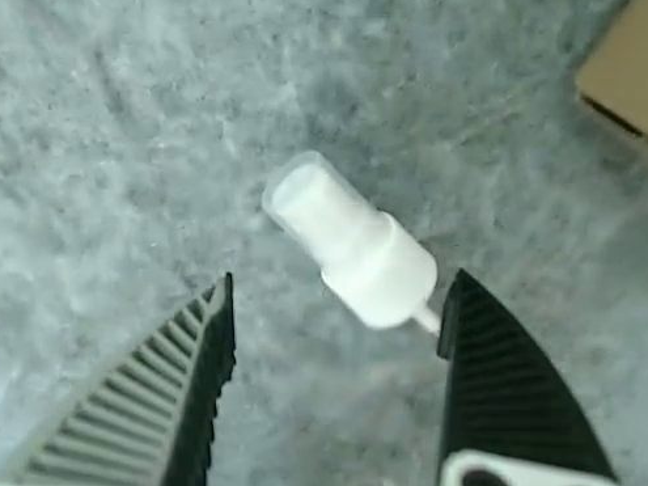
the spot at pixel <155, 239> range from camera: 156 mm.
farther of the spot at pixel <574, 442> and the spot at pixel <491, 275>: The spot at pixel <491, 275>.
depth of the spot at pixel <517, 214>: 151 mm.
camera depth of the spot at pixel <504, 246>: 156 mm.
